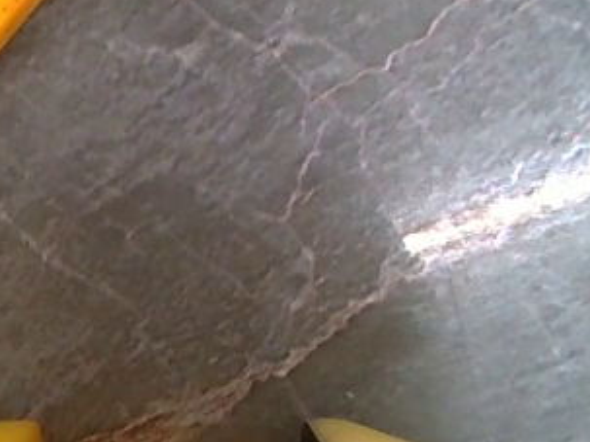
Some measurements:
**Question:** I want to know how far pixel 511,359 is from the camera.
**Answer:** Roughly 97 mm

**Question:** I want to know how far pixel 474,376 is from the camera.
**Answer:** Roughly 97 mm

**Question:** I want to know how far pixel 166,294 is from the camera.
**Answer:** Roughly 88 mm

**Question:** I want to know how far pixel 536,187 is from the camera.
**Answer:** Roughly 92 mm

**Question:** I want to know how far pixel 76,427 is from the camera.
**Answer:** Roughly 91 mm

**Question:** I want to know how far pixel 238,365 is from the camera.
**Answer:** Roughly 92 mm

